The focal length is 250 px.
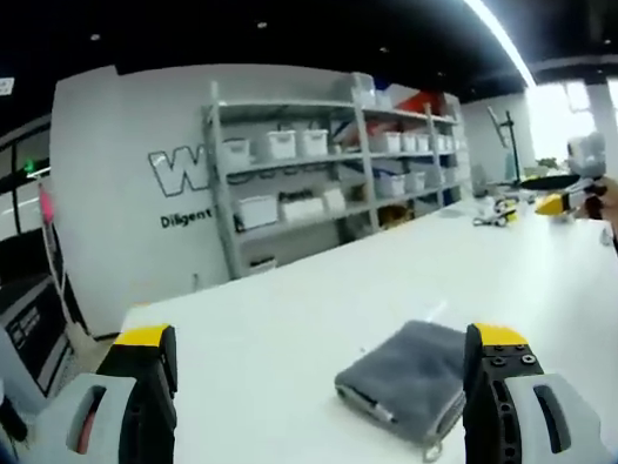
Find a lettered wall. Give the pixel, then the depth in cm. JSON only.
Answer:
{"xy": [177, 173], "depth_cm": 218.9}

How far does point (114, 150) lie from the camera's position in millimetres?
1750

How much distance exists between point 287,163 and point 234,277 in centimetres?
134.2

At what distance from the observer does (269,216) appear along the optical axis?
236.9 cm

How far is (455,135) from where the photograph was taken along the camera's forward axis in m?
4.009

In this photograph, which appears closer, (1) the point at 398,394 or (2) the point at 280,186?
(1) the point at 398,394

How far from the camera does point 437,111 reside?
4082 mm

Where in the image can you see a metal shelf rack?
(324, 167)

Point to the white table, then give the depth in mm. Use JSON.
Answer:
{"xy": [289, 314], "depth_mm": 598}

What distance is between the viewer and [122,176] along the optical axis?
1843 millimetres

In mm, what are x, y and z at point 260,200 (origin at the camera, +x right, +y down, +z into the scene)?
(-453, -291, 2272)

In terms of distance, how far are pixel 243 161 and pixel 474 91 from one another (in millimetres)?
5031

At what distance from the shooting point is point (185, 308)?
68.5 cm

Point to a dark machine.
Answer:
[19, 325]

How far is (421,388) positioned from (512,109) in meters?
6.159

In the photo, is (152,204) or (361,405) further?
(152,204)

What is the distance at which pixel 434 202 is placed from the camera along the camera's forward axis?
13.072ft

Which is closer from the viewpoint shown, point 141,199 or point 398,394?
point 398,394

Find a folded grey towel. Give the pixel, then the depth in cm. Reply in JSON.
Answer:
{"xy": [407, 388], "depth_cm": 24.8}

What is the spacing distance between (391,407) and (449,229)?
1.008 meters

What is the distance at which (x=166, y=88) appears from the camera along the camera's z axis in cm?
198.3

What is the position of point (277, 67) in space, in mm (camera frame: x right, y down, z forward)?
(-407, -2041, 2612)
